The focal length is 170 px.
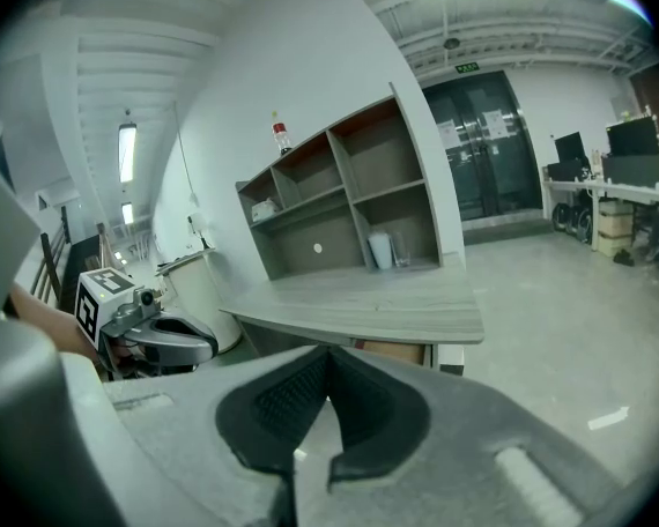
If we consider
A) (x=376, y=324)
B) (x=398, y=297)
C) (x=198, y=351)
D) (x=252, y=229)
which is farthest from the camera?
(x=252, y=229)

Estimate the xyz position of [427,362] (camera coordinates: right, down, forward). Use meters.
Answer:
(0.208, 0.213, 0.319)

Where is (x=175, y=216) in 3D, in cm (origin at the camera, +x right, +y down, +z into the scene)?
(-206.0, -60.8, 183.7)

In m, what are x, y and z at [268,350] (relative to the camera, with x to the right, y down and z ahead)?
(-0.339, 0.491, 0.898)

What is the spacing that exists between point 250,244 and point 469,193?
3.288 metres

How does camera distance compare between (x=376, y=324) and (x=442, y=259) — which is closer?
(x=376, y=324)

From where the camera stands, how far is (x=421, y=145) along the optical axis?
49.4cm

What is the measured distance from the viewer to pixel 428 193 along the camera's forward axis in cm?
45.6

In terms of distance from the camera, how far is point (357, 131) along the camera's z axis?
0.574 metres

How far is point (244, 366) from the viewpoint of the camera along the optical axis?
70 millimetres

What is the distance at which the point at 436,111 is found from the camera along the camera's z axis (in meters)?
2.033

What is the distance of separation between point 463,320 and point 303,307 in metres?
0.440

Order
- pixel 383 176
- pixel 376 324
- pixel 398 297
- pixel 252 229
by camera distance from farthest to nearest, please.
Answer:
1. pixel 252 229
2. pixel 383 176
3. pixel 398 297
4. pixel 376 324

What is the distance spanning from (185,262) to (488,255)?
10.268 ft

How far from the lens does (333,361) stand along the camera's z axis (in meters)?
0.101

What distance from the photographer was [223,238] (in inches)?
53.08

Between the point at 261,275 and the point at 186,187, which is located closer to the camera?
the point at 261,275

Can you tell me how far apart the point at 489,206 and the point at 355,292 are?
10.618 feet

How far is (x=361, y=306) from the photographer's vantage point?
18.15 inches

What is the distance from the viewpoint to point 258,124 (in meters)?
0.765

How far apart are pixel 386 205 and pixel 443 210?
215 mm

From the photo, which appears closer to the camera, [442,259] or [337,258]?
[442,259]

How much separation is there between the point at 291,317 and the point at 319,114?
806mm
